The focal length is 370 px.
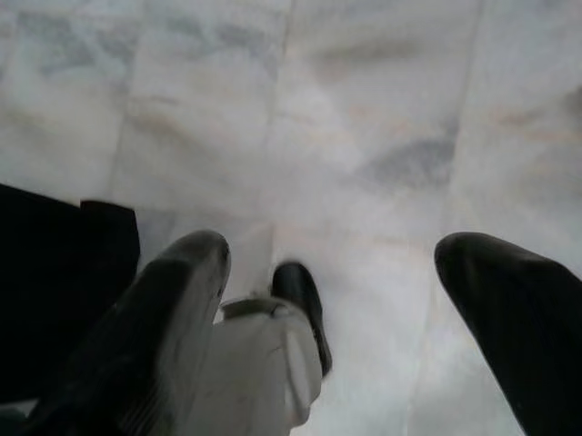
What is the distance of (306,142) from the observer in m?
0.632

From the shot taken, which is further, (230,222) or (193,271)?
(230,222)

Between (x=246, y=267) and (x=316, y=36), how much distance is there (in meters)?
0.420

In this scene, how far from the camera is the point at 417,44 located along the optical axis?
24.45 inches

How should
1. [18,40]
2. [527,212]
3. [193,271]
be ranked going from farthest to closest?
[18,40] > [527,212] > [193,271]

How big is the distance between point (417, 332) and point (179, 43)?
25.80 inches

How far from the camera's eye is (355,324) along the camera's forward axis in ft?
1.982

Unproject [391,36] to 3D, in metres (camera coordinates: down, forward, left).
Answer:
(-0.305, 0.626, -0.172)

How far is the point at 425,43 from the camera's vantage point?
24.41 inches

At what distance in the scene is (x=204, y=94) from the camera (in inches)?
25.97

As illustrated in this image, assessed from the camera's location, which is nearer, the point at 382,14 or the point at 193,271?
the point at 193,271

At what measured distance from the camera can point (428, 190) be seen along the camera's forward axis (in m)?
0.606

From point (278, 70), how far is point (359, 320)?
0.450 m

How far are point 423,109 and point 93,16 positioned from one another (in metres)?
0.638

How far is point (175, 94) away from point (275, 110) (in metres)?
0.190

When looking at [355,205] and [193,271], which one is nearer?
[193,271]

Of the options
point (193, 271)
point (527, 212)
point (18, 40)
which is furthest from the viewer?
point (18, 40)

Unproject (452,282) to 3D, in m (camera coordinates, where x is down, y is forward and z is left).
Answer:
(0.018, 0.095, -0.042)

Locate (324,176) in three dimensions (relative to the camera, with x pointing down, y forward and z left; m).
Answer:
(-0.064, 0.625, -0.056)

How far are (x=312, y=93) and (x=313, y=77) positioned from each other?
0.028 m

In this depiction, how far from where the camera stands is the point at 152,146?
667 millimetres

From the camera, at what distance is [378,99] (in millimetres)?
623

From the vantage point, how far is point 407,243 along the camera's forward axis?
604mm
